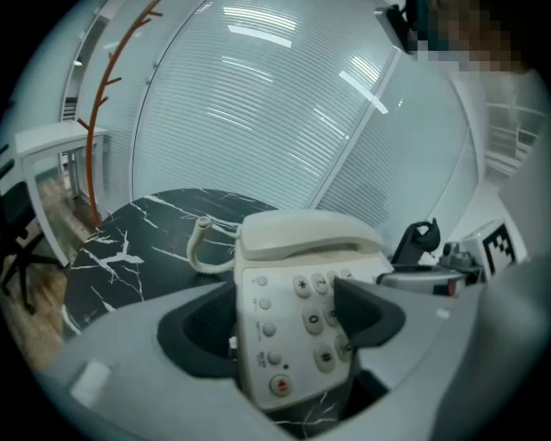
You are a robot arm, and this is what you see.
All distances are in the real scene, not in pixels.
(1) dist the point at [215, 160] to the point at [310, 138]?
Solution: around 45.9 cm
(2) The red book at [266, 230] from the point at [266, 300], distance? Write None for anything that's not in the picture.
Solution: None
